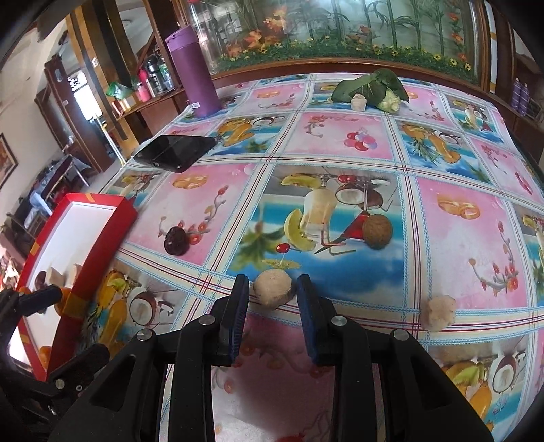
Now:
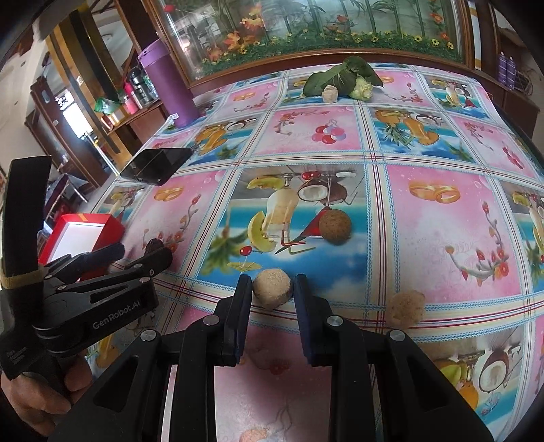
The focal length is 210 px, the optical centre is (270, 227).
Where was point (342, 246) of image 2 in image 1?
[381, 250]
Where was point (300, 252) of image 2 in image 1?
[340, 253]
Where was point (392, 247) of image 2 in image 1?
[425, 255]
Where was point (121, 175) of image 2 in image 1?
[135, 159]
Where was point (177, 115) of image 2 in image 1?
[198, 104]
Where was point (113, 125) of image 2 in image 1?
[123, 111]
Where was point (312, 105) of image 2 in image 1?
[340, 111]
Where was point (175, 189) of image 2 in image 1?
[198, 178]
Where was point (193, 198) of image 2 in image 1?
[219, 188]
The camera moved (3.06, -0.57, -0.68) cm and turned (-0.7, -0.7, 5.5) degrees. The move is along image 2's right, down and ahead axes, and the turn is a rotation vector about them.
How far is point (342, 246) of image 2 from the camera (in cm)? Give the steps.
In image 1: (381, 250)
Lens distortion: too large to triangulate
Estimated depth ≈ 13.6 cm
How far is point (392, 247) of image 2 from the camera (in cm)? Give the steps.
In image 1: (425, 255)
Lens distortion: too large to triangulate
Estimated depth ≈ 12.4 cm
